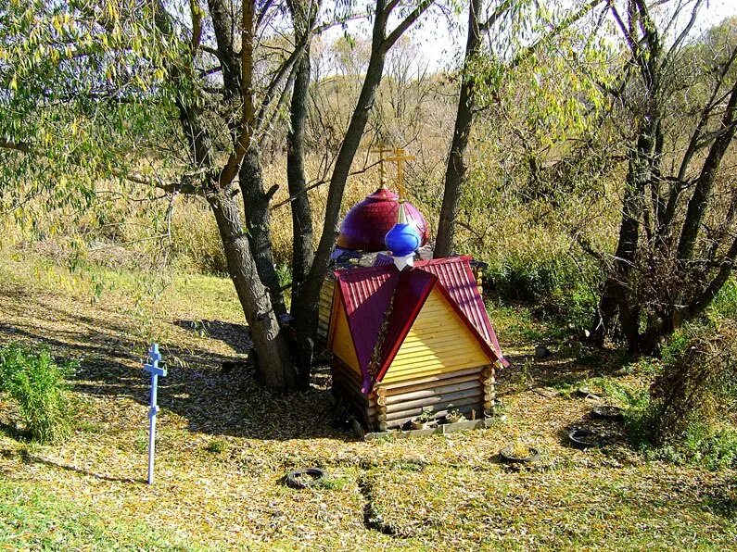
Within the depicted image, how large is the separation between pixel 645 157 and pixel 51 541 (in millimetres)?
9181

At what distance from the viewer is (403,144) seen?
20035 mm

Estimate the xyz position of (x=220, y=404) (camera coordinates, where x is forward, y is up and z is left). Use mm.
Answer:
(9416, -1689, 1951)

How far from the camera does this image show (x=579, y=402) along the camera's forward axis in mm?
9939

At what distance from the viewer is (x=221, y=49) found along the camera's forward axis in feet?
28.4

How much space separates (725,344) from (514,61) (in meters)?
3.98

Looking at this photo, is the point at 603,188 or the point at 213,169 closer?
the point at 213,169

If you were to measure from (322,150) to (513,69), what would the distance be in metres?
13.8

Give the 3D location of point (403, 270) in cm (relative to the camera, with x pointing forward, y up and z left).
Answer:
(879, 6, -43)

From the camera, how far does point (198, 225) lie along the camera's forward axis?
699 inches

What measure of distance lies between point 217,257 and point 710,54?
1227cm

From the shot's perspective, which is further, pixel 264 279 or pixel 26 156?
pixel 264 279

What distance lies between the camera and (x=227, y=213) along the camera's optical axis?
8393mm

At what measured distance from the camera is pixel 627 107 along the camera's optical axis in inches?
436

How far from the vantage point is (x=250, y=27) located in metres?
7.45

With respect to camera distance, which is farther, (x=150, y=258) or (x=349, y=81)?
(x=349, y=81)

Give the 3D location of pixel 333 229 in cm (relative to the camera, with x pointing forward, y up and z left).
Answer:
(969, 63, 48)

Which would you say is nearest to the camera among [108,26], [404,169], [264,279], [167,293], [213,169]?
[108,26]

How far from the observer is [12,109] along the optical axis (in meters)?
6.15

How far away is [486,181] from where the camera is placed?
11.7 meters

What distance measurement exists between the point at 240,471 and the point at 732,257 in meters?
7.16

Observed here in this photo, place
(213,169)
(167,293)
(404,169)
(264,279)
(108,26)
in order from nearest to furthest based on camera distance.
(108,26)
(213,169)
(264,279)
(167,293)
(404,169)

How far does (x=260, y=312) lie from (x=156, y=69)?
355cm
